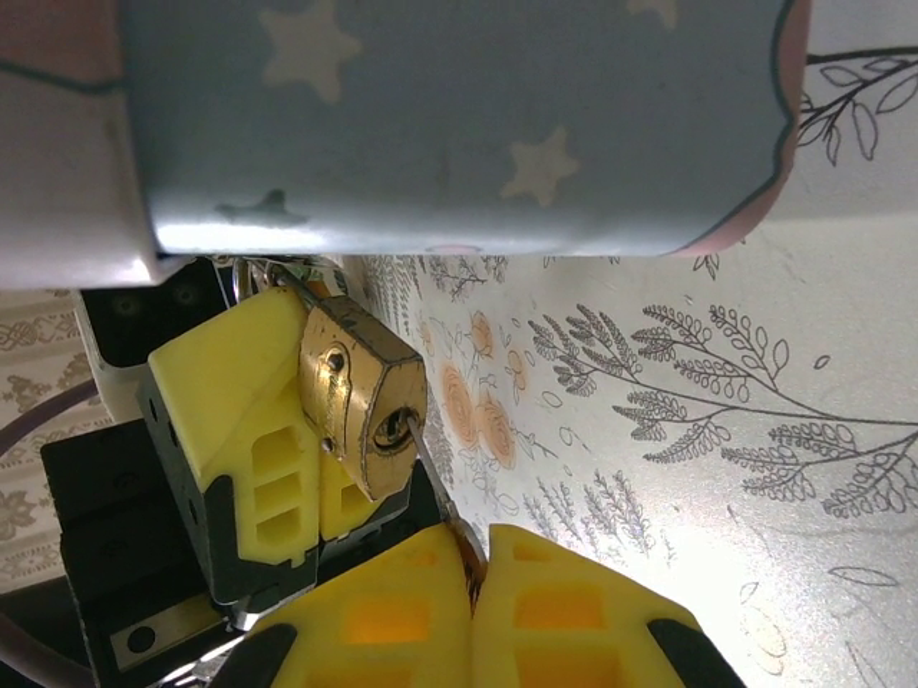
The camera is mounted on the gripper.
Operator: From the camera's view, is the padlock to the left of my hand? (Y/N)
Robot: Y
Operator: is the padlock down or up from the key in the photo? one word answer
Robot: Up
